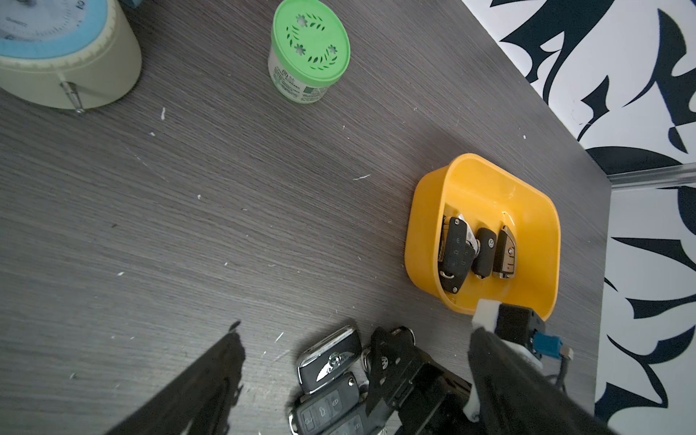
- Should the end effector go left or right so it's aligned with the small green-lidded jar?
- left
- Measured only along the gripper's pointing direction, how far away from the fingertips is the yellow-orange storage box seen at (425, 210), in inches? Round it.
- approx. 7 in
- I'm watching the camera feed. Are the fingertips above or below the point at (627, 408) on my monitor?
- above
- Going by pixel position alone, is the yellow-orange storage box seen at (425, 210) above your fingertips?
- yes
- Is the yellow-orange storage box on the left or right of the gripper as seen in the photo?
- right
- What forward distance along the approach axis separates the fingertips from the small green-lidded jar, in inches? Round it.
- approx. 7 in
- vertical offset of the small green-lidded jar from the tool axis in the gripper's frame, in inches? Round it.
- 4 in up
